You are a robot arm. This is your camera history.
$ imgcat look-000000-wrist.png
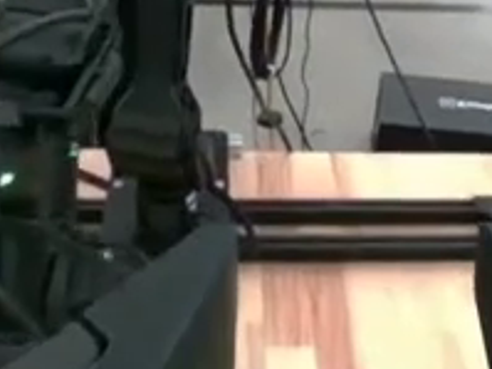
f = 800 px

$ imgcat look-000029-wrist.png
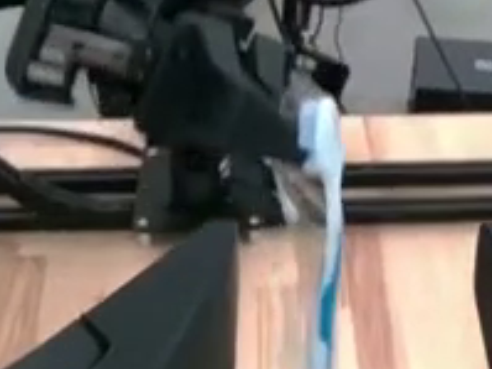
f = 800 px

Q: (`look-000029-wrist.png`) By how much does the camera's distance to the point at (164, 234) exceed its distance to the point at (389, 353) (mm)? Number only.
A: 103
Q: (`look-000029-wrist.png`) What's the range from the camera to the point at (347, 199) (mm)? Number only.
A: 813
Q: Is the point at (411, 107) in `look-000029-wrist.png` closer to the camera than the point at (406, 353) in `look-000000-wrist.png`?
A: no
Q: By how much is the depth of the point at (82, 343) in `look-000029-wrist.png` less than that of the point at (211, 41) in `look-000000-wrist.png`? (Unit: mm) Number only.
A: 2789
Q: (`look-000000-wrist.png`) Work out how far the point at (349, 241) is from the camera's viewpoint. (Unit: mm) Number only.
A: 812
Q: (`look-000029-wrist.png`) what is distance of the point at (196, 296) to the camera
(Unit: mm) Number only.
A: 83
